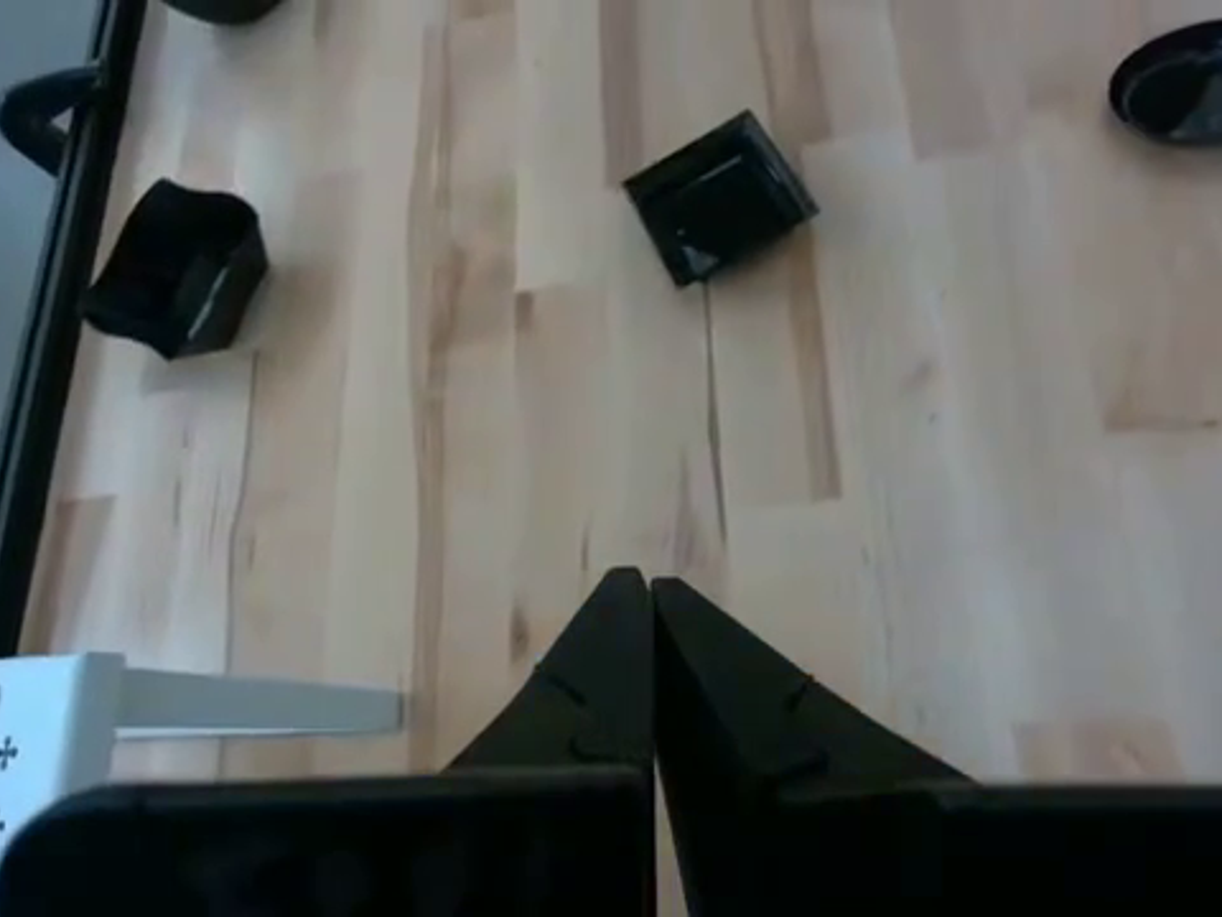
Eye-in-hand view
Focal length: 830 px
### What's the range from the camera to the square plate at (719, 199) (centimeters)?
33.8

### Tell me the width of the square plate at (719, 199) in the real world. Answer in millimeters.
61

